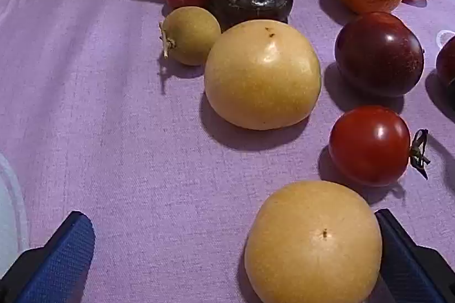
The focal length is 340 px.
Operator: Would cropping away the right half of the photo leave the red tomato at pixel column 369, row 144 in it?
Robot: No
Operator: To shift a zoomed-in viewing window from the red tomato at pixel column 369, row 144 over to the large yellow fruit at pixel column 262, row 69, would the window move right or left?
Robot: Left
